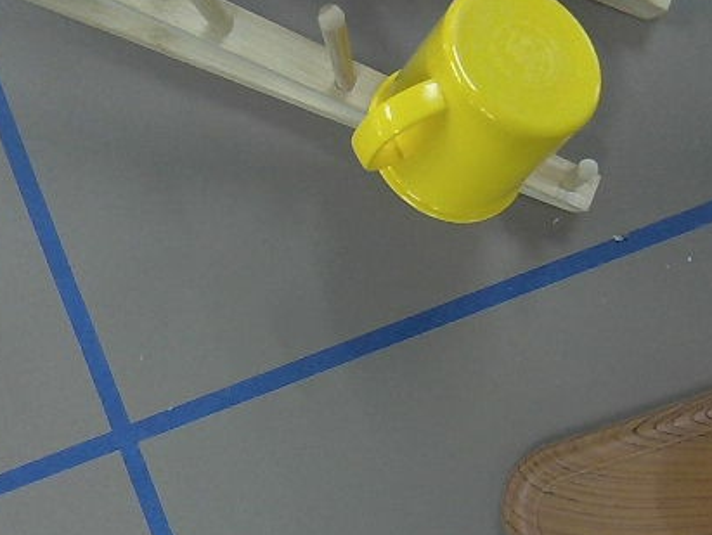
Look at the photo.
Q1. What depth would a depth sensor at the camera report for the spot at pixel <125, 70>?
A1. 408mm

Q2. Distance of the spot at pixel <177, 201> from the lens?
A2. 404mm

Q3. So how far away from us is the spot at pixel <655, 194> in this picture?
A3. 394mm

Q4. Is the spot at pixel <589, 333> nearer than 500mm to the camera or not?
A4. yes

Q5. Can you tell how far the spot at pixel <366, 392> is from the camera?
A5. 396mm

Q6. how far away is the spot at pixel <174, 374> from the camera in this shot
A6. 401mm

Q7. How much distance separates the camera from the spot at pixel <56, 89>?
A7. 410mm

